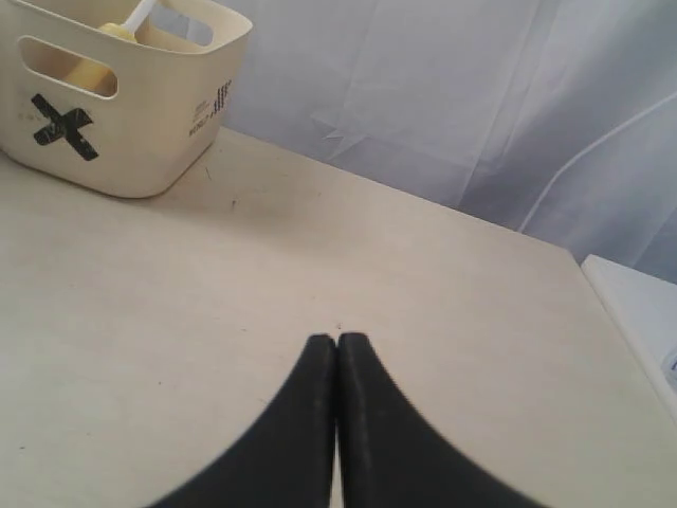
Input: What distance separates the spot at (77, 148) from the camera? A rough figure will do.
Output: about 17 in
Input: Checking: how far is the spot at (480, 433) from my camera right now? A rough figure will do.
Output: about 15 in
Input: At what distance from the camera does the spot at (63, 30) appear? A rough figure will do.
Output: about 15 in
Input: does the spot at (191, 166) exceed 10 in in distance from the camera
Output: yep
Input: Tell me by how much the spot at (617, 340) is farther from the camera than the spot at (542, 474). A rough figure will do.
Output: about 8 in
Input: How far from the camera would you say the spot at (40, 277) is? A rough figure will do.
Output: about 14 in
